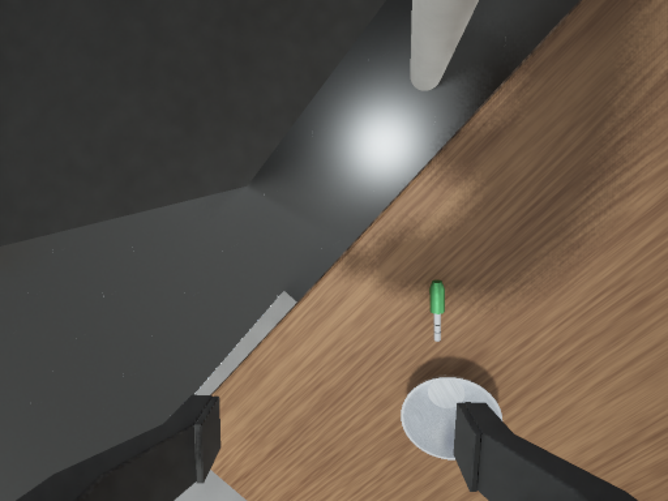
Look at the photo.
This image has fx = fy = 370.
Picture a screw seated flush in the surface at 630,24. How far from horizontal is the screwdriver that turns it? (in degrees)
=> 90
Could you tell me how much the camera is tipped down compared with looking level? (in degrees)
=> 71
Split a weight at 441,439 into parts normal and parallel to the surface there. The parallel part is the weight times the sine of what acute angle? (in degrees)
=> 59
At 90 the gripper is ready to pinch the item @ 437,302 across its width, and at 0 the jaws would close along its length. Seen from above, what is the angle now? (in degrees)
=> 85
